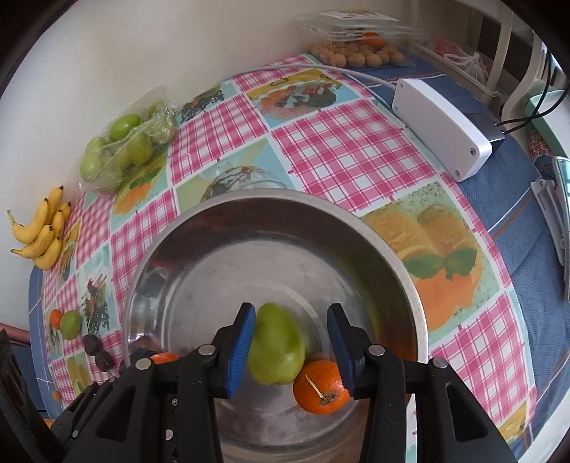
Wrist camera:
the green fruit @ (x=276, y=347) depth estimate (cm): 12.3
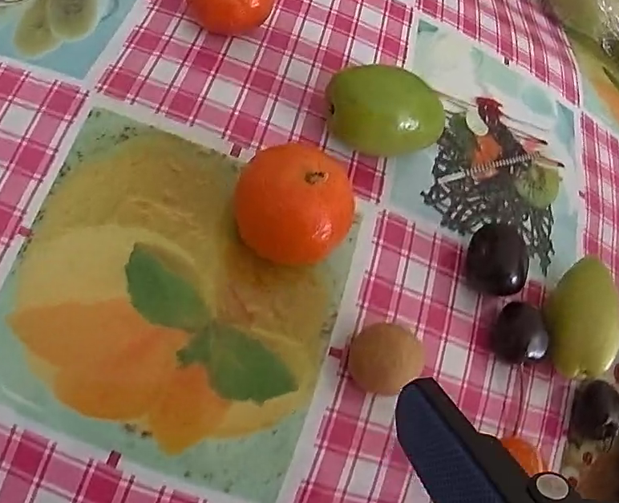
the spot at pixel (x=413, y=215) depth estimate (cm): 20.5
